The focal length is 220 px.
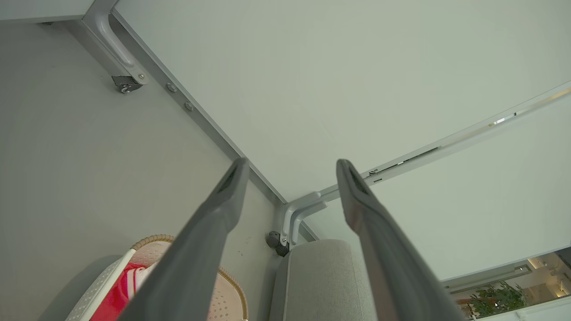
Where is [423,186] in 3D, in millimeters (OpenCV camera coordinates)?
(563, 132, 890)

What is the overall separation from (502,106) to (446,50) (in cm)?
29.8

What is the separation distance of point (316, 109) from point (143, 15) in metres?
0.586

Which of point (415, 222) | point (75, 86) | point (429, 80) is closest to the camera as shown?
point (75, 86)

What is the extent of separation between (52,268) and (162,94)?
560 millimetres

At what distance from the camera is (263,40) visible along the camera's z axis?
63.1 cm

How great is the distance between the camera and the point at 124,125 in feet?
1.891

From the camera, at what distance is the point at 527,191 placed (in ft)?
2.853

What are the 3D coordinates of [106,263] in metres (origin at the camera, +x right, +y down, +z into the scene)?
(-0.354, 0.216, 0.415)

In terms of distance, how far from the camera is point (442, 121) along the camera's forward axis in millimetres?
736

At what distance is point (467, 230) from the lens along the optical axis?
102.2 centimetres

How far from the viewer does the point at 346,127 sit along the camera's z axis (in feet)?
2.532

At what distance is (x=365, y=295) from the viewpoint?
58.2 centimetres

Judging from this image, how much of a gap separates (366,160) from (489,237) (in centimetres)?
81.8

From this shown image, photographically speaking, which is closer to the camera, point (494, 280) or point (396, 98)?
point (396, 98)

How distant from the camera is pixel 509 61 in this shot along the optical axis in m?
0.606

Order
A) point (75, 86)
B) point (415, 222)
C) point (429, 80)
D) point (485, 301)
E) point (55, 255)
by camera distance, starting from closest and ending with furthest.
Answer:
1. point (55, 255)
2. point (75, 86)
3. point (429, 80)
4. point (415, 222)
5. point (485, 301)

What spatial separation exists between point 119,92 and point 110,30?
15.8 centimetres

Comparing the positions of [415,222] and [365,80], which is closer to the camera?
[365,80]

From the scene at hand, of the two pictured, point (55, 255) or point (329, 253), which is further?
point (329, 253)

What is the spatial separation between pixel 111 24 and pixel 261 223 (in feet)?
2.753

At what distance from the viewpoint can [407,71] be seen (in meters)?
0.653

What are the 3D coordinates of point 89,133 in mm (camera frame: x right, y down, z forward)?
(-455, -48, 492)
